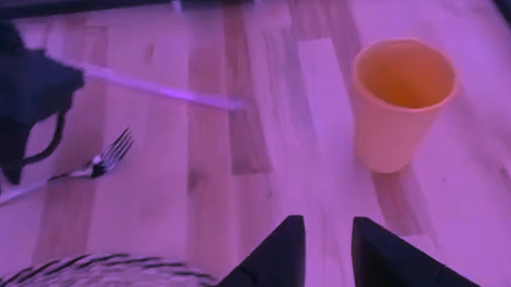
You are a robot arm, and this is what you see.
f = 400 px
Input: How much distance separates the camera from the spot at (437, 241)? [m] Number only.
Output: 0.323
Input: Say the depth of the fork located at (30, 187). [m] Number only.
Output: 0.395
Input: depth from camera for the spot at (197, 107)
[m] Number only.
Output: 0.438
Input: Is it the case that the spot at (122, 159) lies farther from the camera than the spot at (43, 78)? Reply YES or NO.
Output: YES
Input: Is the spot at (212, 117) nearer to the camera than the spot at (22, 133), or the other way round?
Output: spot at (22, 133)
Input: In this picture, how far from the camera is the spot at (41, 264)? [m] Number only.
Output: 0.344
